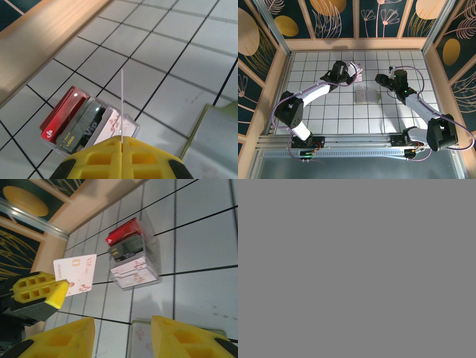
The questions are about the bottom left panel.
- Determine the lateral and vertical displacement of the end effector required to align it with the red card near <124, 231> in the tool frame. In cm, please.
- About 1.0 centimetres to the right and 0.6 centimetres up.
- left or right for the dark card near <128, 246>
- Right.
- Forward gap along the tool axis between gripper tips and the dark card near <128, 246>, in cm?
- Roughly 23.1 centimetres ahead of the tips.
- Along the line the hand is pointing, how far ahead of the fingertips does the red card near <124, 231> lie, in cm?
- Approximately 24.9 centimetres.
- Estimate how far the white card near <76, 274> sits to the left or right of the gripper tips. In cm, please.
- Close to 6.1 centimetres to the left.
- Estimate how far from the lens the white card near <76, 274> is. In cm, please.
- About 20.4 centimetres from the camera.
